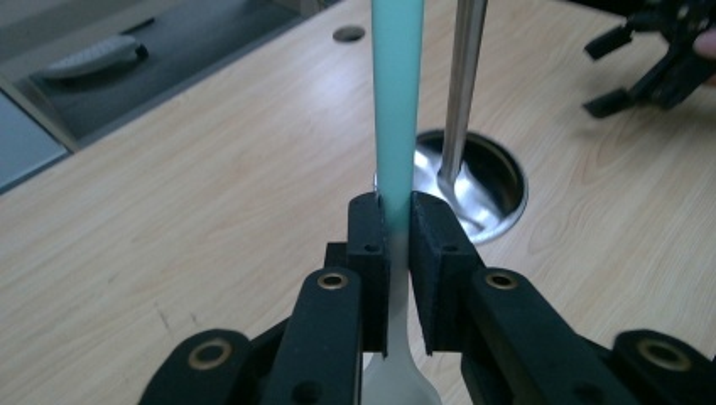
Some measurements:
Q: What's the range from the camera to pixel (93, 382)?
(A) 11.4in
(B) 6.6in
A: (A) 11.4in
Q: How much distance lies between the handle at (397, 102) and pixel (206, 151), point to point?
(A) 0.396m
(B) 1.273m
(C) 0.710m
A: (A) 0.396m
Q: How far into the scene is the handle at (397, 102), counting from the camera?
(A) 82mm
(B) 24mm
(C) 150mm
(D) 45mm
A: (A) 82mm
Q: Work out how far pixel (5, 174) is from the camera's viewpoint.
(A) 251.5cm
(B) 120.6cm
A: (B) 120.6cm
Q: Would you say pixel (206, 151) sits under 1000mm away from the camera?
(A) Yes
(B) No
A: (A) Yes
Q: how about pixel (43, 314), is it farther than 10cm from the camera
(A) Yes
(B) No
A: (A) Yes
